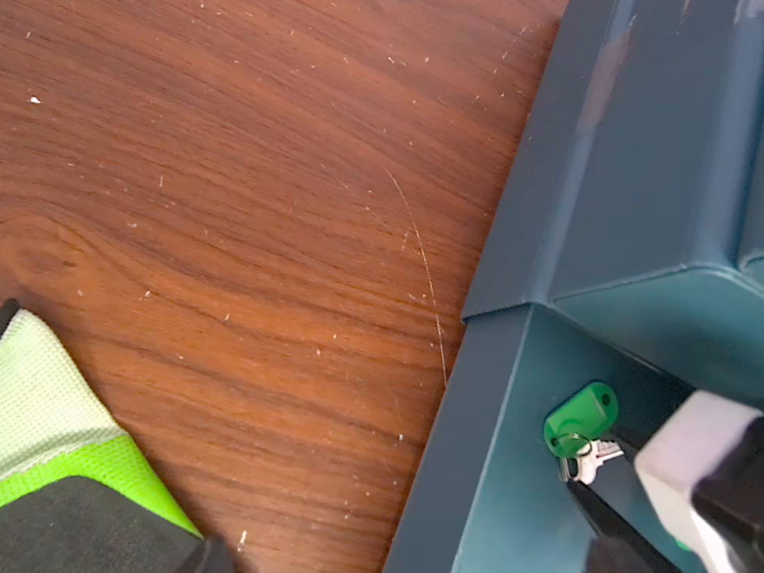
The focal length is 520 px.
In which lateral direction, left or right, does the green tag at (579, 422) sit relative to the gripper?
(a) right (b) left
a
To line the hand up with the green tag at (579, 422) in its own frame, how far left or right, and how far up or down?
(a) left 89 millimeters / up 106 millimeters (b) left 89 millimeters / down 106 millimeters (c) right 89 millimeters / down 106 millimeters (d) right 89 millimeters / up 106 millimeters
c
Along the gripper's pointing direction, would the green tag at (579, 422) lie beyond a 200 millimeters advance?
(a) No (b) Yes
a
